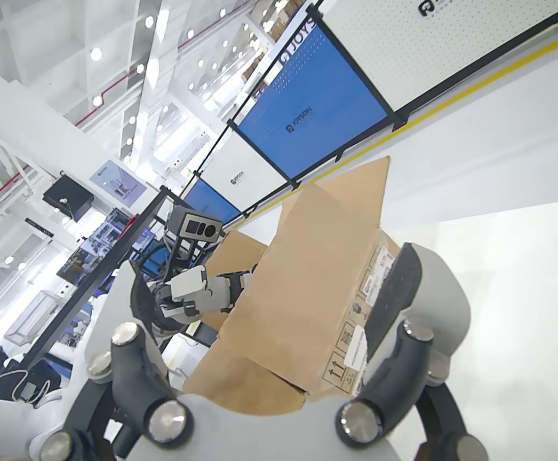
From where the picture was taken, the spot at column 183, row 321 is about 293 mm away.
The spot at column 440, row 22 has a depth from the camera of 1582 mm.
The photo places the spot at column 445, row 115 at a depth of 1811 mm.
